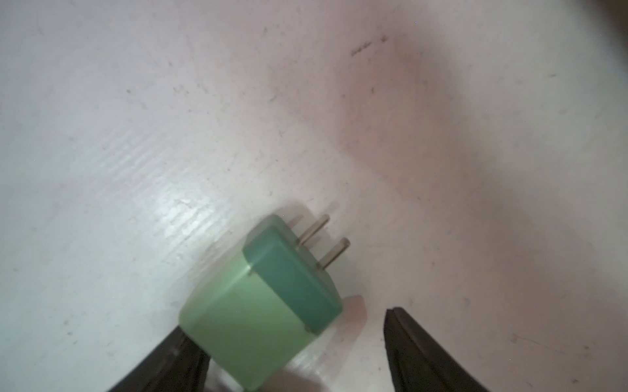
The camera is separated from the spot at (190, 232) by ninety-three millimetres.
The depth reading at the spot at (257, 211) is ninety-five millimetres.
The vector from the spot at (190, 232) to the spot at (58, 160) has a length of fifty-four millimetres.
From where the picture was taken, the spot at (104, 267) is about ninety millimetres away.
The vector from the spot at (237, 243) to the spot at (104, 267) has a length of fifty-four millimetres.
